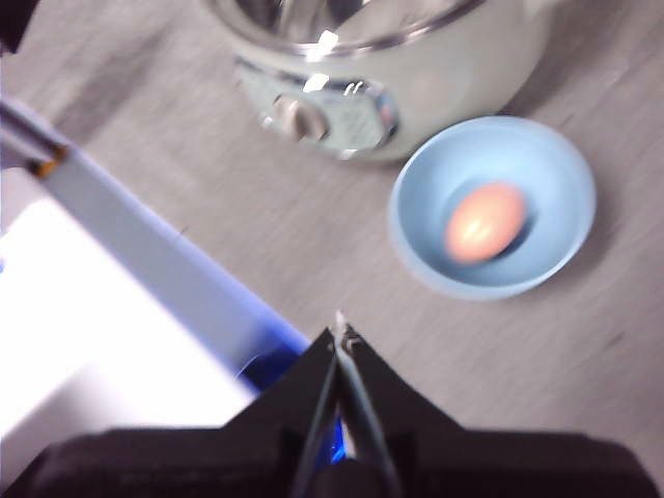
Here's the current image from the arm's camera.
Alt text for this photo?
A gripper above a grey surface with a blue bowl holding an orange egg-shaped object, near a pale appliance with a knob.
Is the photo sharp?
No, it's blurry
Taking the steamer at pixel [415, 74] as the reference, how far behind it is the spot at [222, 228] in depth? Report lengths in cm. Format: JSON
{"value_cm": 13.3}
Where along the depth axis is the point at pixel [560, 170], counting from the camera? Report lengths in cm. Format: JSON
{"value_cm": 30.5}
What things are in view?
Bowl, egg-shaped object, pot-like appliance, gripper, white and blue object
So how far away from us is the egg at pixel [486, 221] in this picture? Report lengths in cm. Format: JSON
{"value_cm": 31.4}
